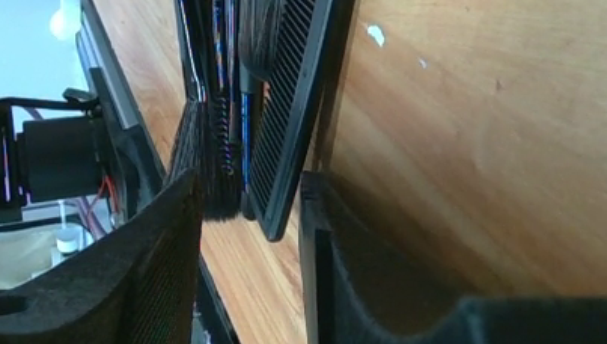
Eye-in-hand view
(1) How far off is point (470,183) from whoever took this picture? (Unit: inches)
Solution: 3.8 in.
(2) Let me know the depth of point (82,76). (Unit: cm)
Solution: 72.0 cm.
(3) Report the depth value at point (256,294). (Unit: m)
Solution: 0.207 m.
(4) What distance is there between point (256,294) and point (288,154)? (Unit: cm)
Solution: 7.0 cm.
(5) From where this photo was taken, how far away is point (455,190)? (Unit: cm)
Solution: 10.0 cm.
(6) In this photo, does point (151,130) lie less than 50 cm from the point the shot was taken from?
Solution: Yep.
